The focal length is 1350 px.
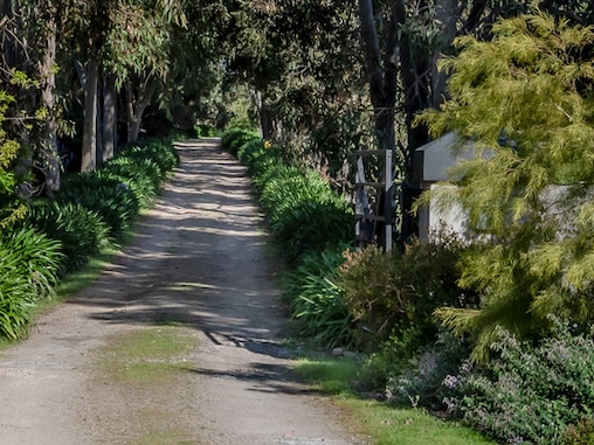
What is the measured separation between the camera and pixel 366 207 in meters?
18.6

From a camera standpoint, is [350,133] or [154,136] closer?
[350,133]

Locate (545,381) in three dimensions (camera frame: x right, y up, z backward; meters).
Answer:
(1.94, -1.24, -10.67)

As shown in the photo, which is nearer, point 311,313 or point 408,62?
point 311,313

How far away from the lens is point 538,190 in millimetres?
11149

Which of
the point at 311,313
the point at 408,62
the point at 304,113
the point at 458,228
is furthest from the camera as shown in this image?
the point at 304,113

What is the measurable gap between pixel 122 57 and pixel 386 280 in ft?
20.4

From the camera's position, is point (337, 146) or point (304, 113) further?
point (304, 113)

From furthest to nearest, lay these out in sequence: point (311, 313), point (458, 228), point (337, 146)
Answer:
point (337, 146)
point (311, 313)
point (458, 228)

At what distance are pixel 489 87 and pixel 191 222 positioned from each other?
83.8 feet

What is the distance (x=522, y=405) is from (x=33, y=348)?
22.5 feet

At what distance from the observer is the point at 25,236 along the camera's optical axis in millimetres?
18728

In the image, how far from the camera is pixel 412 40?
62.6ft

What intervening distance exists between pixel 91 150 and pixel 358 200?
23.0 metres

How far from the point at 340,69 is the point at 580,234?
61.9ft

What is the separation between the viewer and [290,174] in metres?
40.0

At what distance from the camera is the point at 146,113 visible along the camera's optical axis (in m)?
74.8

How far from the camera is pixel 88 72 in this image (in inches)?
1384

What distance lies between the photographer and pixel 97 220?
28.3 m

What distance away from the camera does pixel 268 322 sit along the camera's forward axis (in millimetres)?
19093

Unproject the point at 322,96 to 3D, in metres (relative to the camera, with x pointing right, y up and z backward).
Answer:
(0.57, 2.92, -31.26)

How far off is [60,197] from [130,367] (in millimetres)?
16013

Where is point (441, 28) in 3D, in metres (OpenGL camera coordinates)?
(2.03, 2.74, -19.19)
